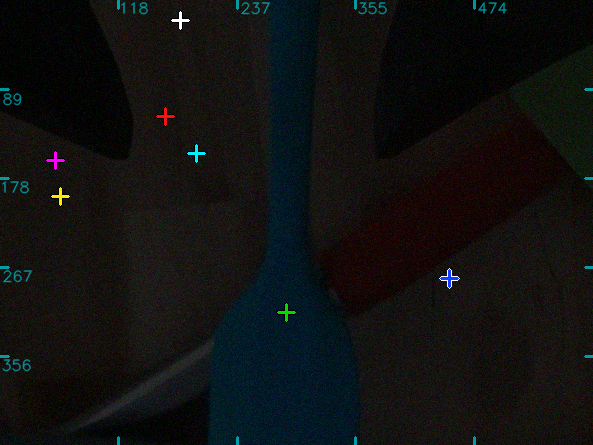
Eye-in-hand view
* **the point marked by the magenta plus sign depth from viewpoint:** 5.7 inches
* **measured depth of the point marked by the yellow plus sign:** 5.7 inches
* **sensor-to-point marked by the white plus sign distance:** 5.5 inches
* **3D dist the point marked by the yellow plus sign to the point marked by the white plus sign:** 2.5 inches
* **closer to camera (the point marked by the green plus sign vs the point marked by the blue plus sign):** The point marked by the green plus sign
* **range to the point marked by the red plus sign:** 5.6 inches
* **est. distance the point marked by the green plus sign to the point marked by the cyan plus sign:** 2.2 inches
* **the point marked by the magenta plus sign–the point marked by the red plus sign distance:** 1.4 inches
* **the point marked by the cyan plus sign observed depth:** 5.6 inches
